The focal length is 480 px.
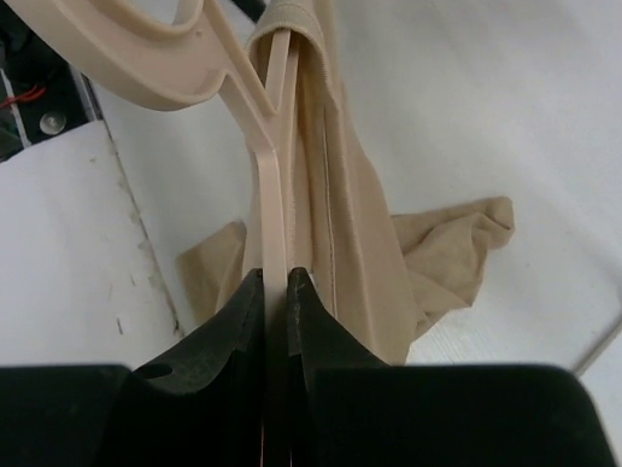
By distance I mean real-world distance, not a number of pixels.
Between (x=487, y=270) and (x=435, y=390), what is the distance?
1.623ft

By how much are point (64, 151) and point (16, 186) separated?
0.064m

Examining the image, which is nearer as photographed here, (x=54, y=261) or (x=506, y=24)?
(x=54, y=261)

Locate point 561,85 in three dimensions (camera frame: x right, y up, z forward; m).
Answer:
(0.293, 0.174, 0.556)

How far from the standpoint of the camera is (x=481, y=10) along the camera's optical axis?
0.585 meters

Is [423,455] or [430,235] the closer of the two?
[423,455]

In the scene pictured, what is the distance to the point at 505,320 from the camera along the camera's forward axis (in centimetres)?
48.3

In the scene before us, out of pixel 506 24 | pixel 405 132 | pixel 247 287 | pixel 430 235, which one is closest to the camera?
pixel 247 287

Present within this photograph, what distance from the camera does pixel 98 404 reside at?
1.30 inches

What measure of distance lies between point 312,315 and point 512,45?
0.581 metres

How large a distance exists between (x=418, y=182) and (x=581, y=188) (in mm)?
177

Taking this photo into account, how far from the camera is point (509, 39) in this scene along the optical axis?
0.574m

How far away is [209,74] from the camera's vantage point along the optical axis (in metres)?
0.103

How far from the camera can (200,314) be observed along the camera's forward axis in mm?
476

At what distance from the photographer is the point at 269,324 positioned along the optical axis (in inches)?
4.28

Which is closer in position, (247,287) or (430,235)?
(247,287)

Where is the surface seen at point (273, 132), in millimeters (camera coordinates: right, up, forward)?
(-12, 32, 149)

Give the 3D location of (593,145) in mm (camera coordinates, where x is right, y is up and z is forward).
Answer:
(317, 99, 536)

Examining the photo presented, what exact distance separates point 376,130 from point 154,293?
0.299 metres

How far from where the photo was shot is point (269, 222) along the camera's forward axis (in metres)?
0.140

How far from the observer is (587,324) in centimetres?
48.2

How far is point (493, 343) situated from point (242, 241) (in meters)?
0.269

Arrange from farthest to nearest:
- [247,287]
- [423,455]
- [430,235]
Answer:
[430,235], [247,287], [423,455]
